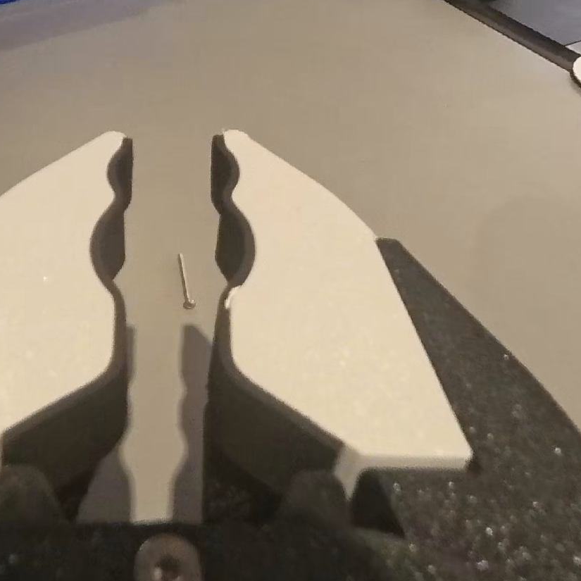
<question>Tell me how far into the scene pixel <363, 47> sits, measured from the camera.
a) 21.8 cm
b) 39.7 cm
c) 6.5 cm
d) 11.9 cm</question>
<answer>b)</answer>
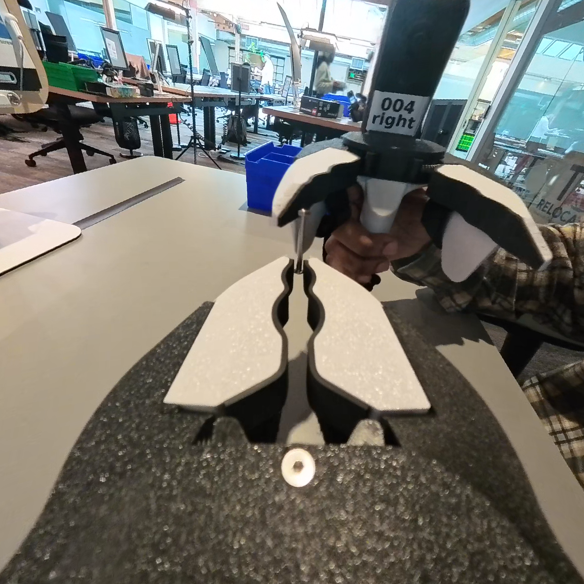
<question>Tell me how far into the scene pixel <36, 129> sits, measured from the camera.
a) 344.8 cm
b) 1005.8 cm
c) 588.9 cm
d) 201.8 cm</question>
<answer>a)</answer>
